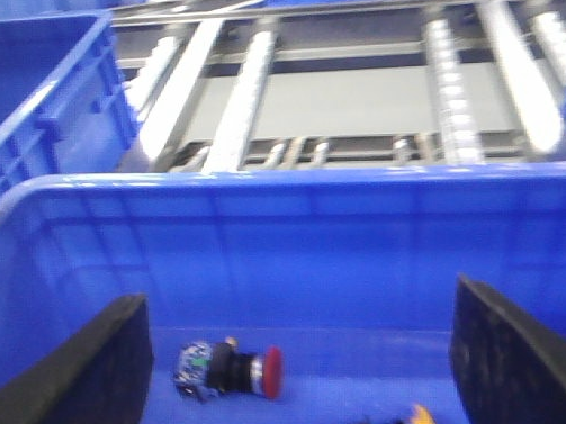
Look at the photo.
Identify whether the blue crate at (329, 265) is left or right of the gripper in the image. Reply in plain English.
In this image, the blue crate at (329, 265) sits on the gripper's right.
how far do I still have to push forward to be even with the blue crate at (329, 265)
In centimetres, please. Reply in plain English.
The gripper's remaining advance to be level with the blue crate at (329, 265) is 26.6 centimeters.
